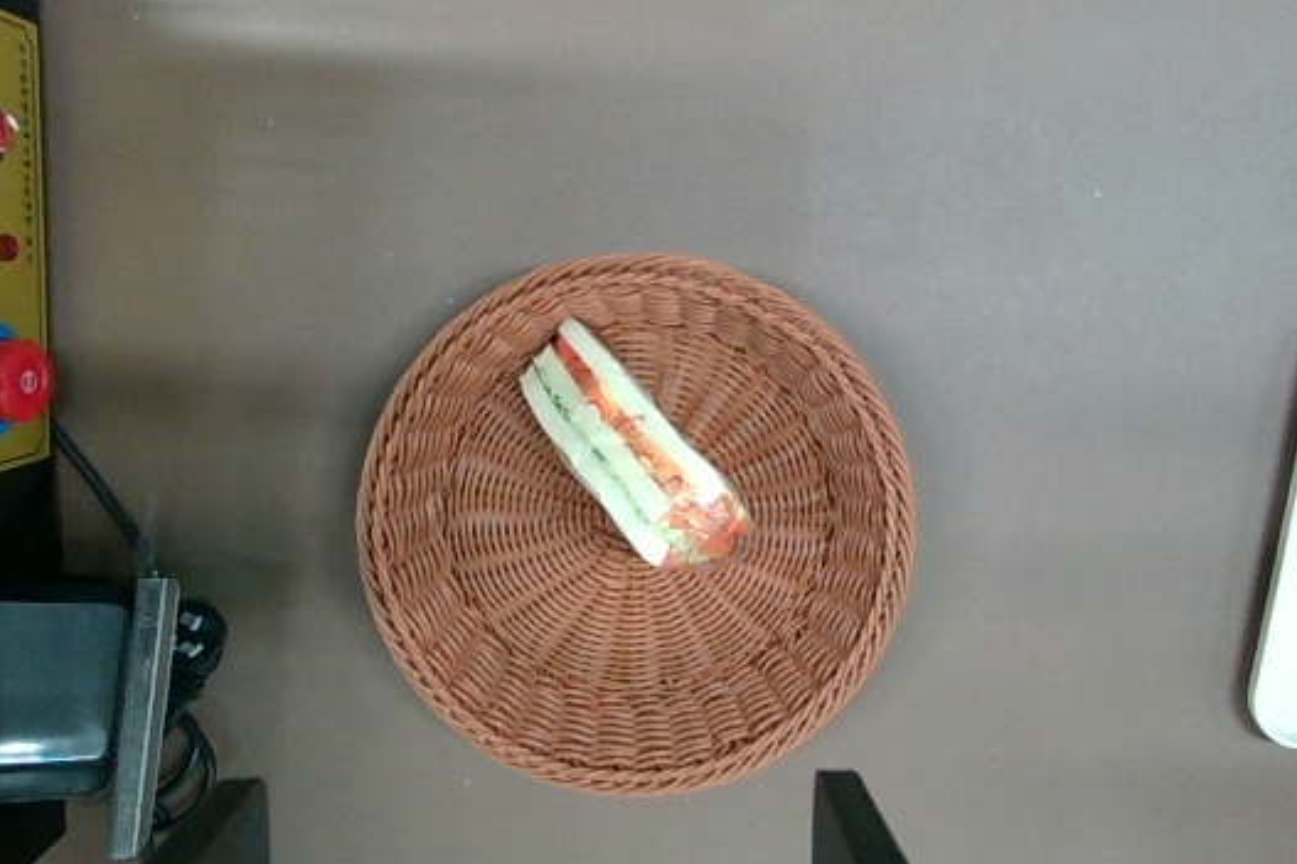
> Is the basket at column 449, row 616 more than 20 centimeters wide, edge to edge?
Yes
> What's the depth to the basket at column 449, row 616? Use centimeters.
About 50.4 centimeters
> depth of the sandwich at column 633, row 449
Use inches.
About 17.7 inches
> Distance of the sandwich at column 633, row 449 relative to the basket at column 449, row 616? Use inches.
About 5.7 inches
